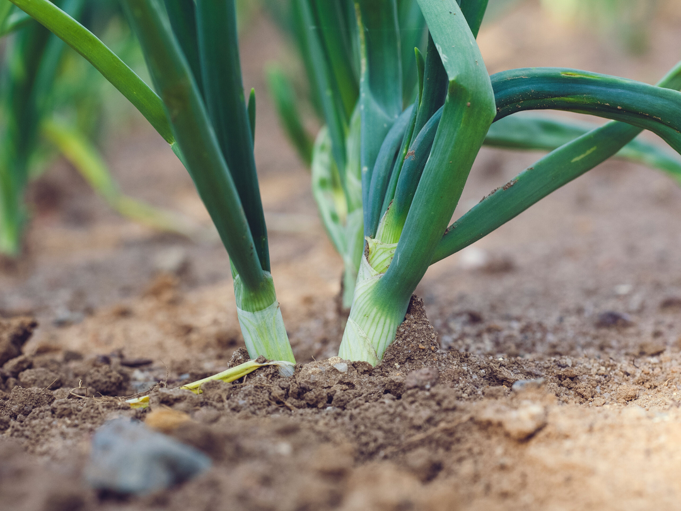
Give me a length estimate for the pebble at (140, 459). Roughly 1.3 inches.
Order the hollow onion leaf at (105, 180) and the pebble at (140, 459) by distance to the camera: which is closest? I'd say the pebble.
